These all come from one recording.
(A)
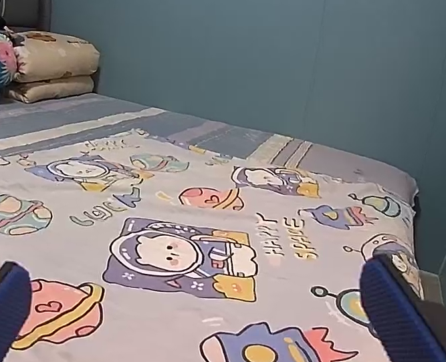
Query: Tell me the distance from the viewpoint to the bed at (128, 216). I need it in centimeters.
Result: 85
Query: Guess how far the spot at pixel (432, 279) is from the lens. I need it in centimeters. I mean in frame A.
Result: 175
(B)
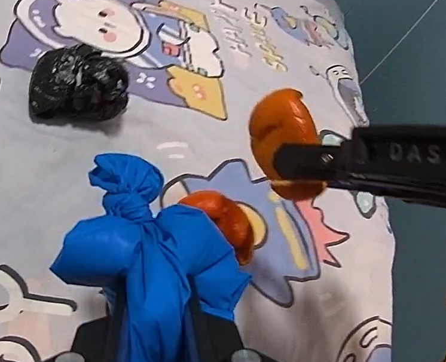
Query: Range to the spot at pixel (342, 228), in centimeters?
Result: 39
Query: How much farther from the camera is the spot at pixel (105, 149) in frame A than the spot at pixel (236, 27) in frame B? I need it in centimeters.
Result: 70
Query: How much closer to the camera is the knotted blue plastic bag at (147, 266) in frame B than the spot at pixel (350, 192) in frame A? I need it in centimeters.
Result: 111
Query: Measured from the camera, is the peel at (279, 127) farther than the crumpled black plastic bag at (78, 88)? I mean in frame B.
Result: Nope
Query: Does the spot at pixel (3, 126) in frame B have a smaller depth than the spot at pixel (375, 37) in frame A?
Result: Yep
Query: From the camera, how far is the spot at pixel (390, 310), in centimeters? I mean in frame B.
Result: 38
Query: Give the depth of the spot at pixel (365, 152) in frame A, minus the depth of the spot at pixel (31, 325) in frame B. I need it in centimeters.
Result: 166
